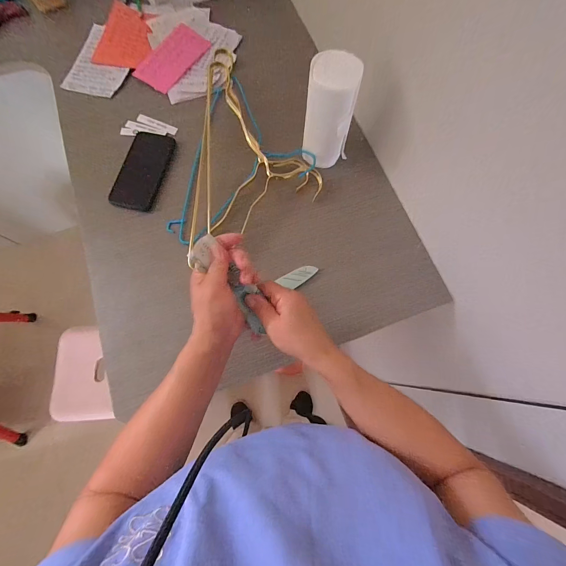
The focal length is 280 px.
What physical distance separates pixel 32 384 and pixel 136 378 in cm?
143.8

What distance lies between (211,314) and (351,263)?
0.265 meters

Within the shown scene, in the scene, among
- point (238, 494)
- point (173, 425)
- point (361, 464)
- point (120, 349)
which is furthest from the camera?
point (120, 349)

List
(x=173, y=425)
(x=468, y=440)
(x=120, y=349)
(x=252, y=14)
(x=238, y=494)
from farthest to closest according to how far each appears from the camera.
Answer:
(x=252, y=14) → (x=468, y=440) → (x=120, y=349) → (x=173, y=425) → (x=238, y=494)

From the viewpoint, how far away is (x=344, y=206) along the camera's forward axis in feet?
1.665

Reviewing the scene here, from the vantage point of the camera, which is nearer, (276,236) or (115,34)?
(276,236)

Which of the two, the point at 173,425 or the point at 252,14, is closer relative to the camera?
the point at 173,425

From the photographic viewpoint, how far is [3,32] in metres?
0.632

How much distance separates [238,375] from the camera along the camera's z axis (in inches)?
49.32

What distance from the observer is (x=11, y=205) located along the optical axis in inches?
50.64

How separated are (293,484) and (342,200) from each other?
430 millimetres

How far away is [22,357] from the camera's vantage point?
135.6 centimetres

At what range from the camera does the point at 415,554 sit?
177 millimetres

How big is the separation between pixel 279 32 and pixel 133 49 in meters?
0.305

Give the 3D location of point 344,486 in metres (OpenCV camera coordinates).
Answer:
(0.050, 0.167, 0.233)

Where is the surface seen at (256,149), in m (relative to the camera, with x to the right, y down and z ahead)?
(-0.046, -0.233, 0.496)

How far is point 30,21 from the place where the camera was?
64.5cm

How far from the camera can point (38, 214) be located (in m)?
1.374

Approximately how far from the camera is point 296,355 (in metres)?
0.319

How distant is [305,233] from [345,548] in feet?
1.314

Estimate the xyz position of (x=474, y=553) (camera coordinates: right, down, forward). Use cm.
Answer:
(12.9, 18.3, 19.2)

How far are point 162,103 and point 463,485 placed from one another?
74.4cm

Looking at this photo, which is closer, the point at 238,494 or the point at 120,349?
the point at 238,494
